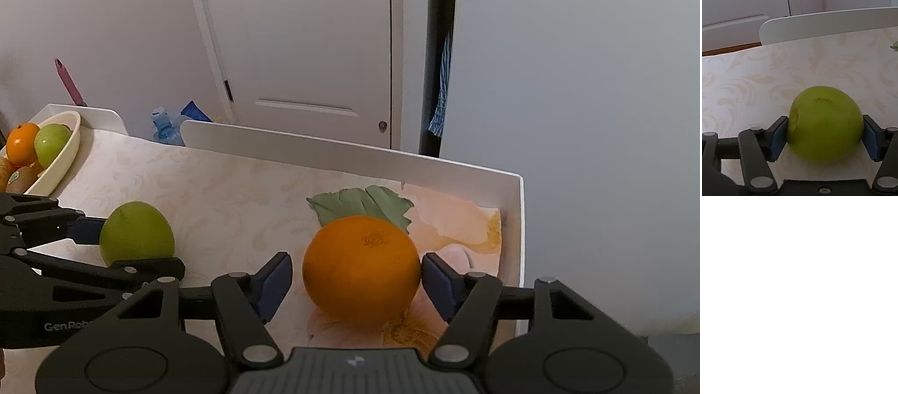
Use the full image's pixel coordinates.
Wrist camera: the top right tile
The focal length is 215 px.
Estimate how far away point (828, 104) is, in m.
0.124
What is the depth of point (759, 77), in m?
0.203
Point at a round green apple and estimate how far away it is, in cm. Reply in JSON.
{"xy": [826, 125], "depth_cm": 11.7}
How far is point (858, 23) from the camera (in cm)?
22.3
